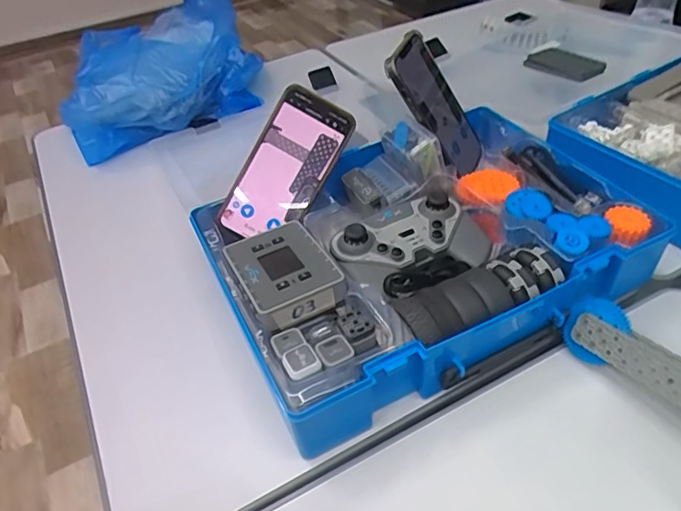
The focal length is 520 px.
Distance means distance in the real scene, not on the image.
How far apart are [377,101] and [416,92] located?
27.0 centimetres

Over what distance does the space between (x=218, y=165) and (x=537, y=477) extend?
594 mm

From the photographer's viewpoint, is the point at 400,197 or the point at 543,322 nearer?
the point at 543,322

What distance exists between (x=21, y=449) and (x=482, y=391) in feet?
3.437

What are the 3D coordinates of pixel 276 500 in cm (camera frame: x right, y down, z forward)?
(-4.6, 17.5, 37.4)

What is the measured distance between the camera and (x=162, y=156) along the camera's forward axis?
0.724m

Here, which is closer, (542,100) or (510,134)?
(510,134)

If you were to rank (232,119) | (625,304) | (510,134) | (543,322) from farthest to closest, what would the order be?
(232,119) > (510,134) > (625,304) > (543,322)

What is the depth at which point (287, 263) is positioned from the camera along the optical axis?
1.449 feet

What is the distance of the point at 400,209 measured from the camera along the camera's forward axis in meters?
0.512

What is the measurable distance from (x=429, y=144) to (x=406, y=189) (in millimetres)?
51

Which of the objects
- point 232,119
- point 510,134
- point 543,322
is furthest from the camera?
point 232,119

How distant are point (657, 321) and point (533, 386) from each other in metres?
0.143

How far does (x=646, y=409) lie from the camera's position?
1.285ft

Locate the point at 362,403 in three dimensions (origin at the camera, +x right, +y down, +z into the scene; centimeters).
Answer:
(1.7, 11.6, 41.3)

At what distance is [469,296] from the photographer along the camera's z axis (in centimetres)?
42.0

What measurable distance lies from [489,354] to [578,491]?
11.0cm

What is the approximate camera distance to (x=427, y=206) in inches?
19.86

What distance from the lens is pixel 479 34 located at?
86.0 cm

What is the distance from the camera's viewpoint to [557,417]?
1.301 ft

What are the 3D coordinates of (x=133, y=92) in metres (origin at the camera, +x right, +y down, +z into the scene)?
(-0.258, -0.203, 0.649)

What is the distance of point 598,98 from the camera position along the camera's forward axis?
0.616 m

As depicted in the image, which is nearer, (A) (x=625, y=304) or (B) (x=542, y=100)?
(A) (x=625, y=304)
